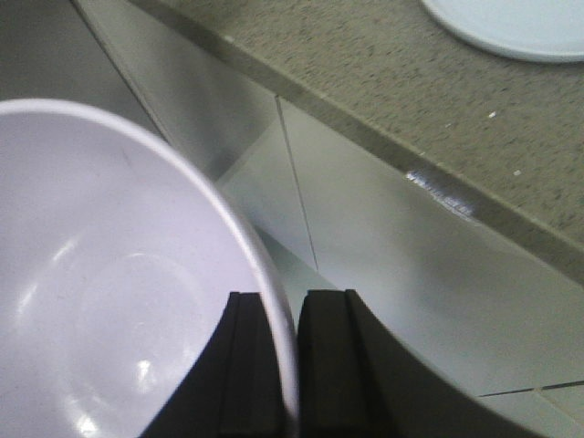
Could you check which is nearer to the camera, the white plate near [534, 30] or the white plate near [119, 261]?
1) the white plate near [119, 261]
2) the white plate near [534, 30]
1
